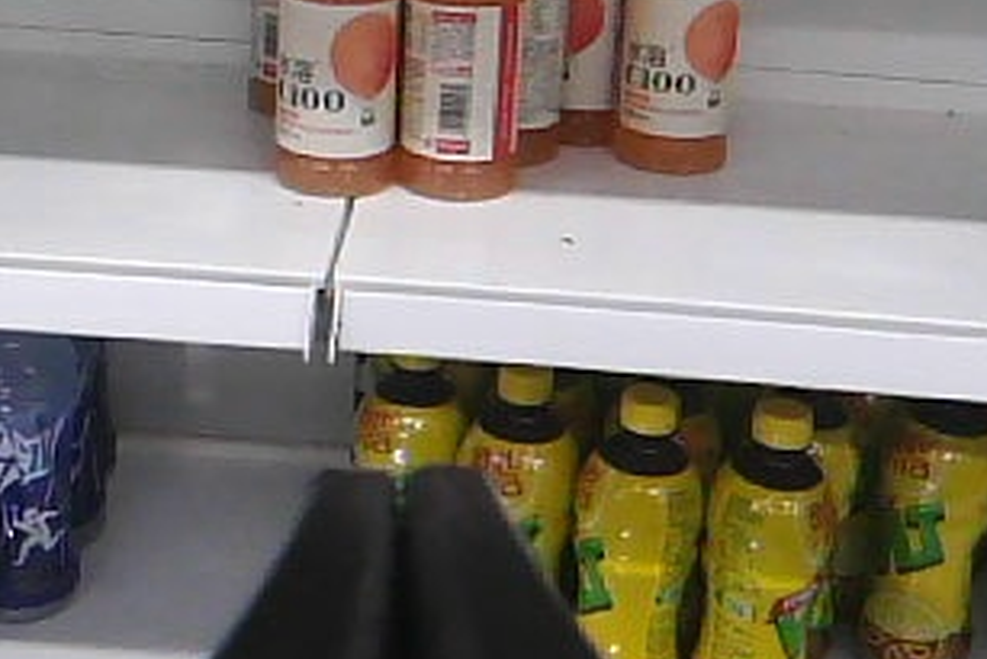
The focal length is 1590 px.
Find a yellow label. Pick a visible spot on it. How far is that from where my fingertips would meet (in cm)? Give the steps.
Where the fingertips would meet: at (398, 586), depth ≈ 12.0 cm
Yellow label: at (638, 519), depth ≈ 83.2 cm
Forward = object depth - fingertip depth = 83.2 - 12.0 = 71.2 cm
Right of the fingertips ≈ 12.6 cm
Down from the fingertips ≈ 14.3 cm
Distance = √(forward² + right² + down²) = √(71.2² + 12.6² + 14.3²) = 73.7 cm
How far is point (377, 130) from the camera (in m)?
0.827
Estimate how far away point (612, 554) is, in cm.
84.1
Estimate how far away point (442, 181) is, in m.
0.830
